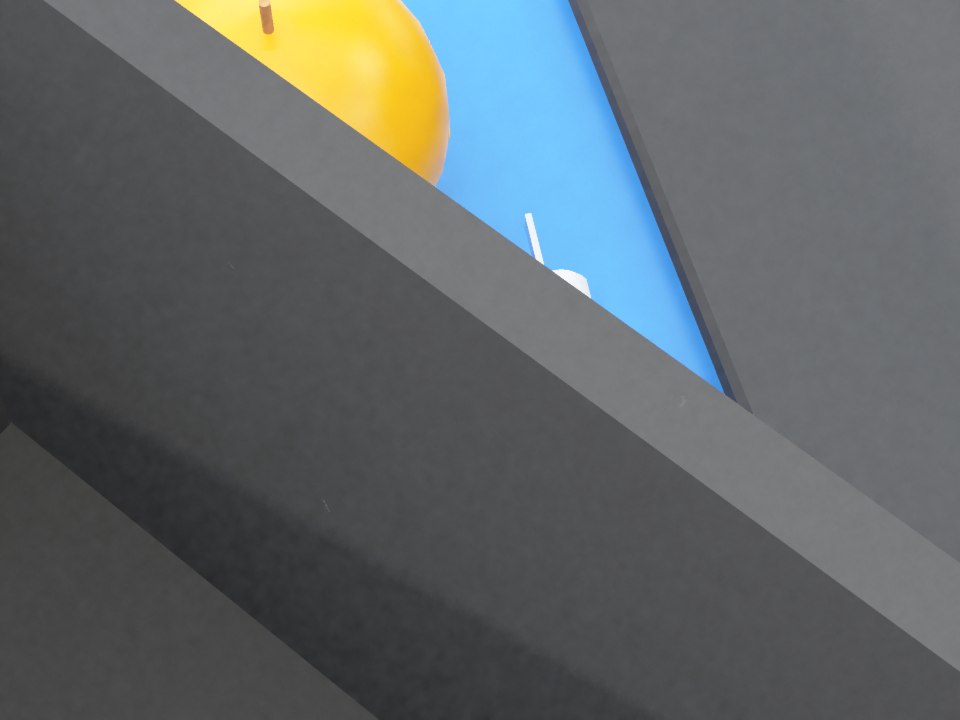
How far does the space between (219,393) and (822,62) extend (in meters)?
0.221

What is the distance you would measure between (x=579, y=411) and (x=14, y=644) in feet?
0.812

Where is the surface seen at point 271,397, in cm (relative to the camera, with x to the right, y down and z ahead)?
(-3.6, 0.6, 43.4)

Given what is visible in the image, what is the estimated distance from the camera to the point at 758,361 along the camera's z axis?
0.577 meters

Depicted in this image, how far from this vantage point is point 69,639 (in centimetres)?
55.7

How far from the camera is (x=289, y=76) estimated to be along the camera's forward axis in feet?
1.788

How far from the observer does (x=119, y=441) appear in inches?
20.74

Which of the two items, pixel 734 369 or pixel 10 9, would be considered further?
pixel 734 369

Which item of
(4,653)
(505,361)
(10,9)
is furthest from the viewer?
(4,653)

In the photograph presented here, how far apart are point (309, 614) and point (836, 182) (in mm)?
170

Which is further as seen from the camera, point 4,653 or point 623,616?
point 4,653

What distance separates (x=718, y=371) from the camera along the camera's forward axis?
22.99 inches

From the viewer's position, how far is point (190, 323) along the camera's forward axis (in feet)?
1.428

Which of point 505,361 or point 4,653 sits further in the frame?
point 4,653

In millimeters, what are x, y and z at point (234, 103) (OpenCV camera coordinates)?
(-35, -37, 362)

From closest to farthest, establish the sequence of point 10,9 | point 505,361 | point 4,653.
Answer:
point 505,361
point 10,9
point 4,653

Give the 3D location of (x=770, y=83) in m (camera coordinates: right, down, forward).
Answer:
(0.070, -0.067, 0.612)

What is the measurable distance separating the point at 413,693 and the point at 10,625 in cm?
10.2

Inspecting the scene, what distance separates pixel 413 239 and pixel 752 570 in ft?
0.214

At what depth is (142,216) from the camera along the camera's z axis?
411 mm

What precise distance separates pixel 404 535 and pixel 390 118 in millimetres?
141

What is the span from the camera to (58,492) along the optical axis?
0.573 metres

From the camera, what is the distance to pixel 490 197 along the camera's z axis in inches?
24.09
